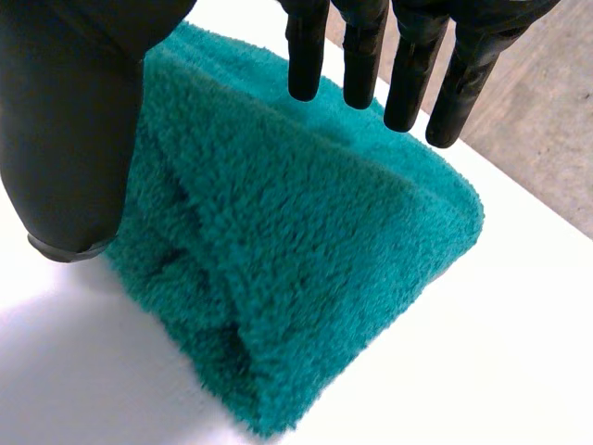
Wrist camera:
Depth of point x=485, y=99 from the viewer?
Answer: 61.4 centimetres
Estimate, in the real 3D scene, the distance from point x=548, y=384 to point x=517, y=260.
Answer: 13.7 centimetres
Point x=548, y=384 or point x=541, y=162: which one is farther away from the camera?
Answer: point x=541, y=162
Estimate how far from the lens point x=337, y=58 is.
Answer: 63.3 centimetres
Is it point x=478, y=137 or point x=517, y=260 that's farther from the camera?
Answer: point x=478, y=137
What is the distance between the camera and point x=430, y=101?
Answer: 66.6 centimetres
